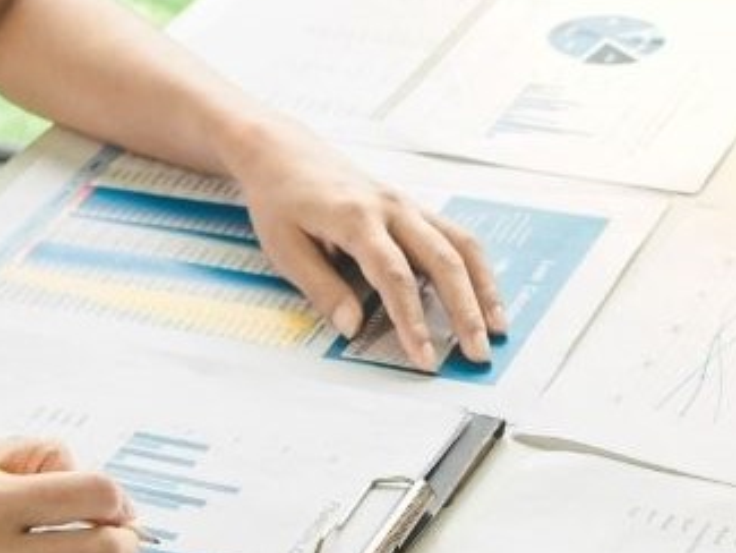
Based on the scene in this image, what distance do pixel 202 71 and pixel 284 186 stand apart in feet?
0.52

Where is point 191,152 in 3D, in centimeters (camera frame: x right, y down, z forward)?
(-11, -8, 151)

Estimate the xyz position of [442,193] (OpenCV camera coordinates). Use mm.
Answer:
(47, -52, 1484)

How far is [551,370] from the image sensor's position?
130 centimetres

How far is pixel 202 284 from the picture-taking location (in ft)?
4.61

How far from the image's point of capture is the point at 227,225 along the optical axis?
1.47 metres

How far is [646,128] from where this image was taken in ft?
5.06

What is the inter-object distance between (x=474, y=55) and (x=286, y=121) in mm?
209

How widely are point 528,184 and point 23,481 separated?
19.3 inches

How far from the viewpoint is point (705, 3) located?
1.70 m

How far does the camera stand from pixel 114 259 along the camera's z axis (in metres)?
1.43

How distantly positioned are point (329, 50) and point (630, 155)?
0.27 meters

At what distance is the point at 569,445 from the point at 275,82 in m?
0.48

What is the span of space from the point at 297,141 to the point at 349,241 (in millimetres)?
116

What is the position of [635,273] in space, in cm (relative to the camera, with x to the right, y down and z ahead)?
(16, 0, 138)

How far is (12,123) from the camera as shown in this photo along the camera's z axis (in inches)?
142

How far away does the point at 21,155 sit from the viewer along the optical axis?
1.58m

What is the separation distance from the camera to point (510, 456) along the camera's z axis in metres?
1.23
